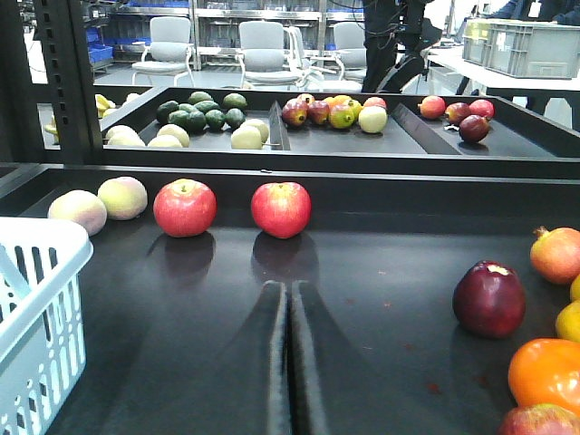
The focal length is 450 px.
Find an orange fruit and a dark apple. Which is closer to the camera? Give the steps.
Orange fruit: pixel (546, 373), depth ~ 39.5 cm
Dark apple: pixel (489, 299), depth ~ 49.3 cm
Comparison: 39.5 < 49.3
Closer to the camera: orange fruit
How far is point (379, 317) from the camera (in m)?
0.56
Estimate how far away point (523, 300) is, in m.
0.50
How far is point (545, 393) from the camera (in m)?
0.39
